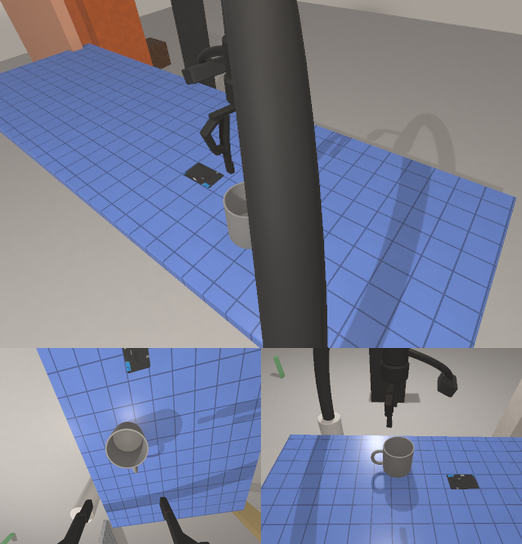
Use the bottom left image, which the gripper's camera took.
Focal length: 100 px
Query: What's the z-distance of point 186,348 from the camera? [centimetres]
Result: 22.0
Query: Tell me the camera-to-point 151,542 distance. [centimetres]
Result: 202.0
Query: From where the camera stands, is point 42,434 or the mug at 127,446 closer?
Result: mug at 127,446
